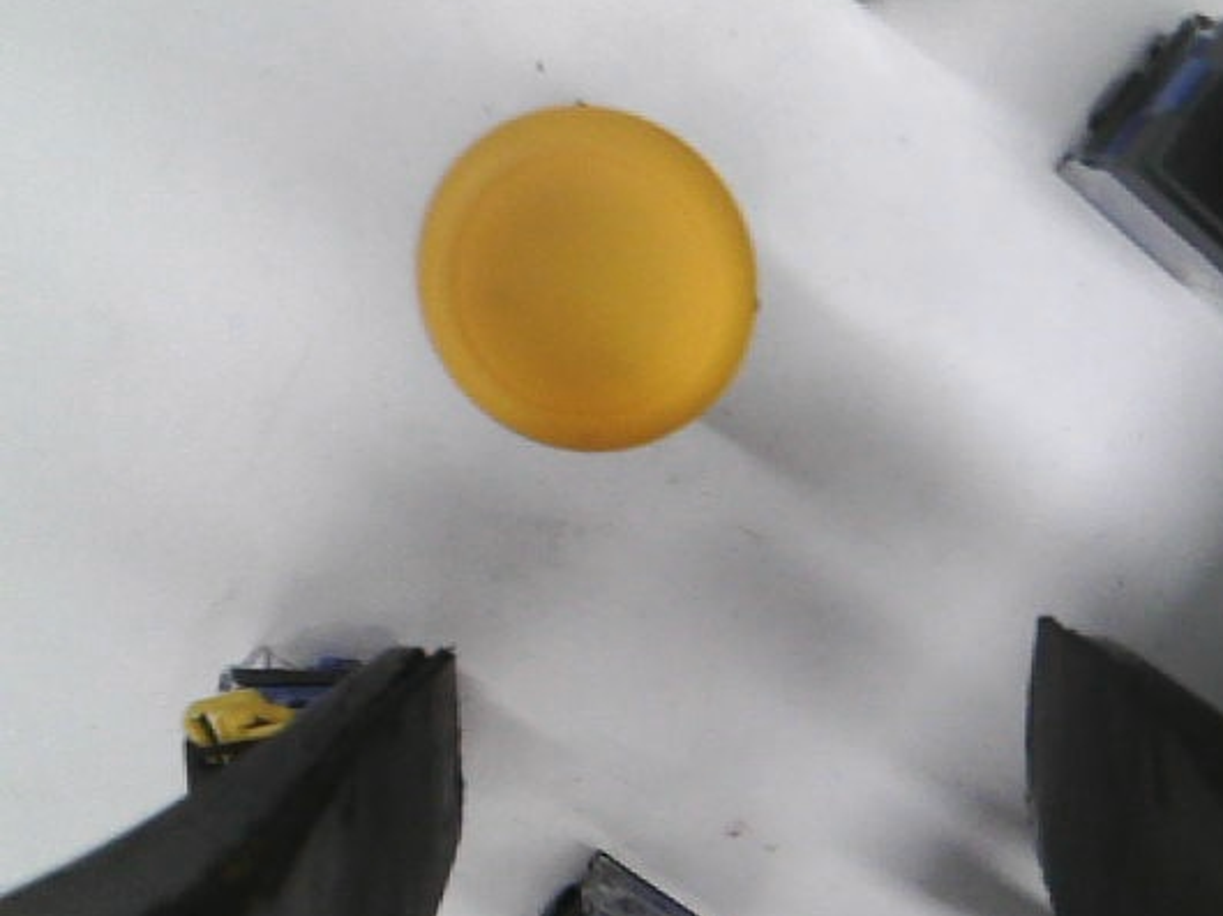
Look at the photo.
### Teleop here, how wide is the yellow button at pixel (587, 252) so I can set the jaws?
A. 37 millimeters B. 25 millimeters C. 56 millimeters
A

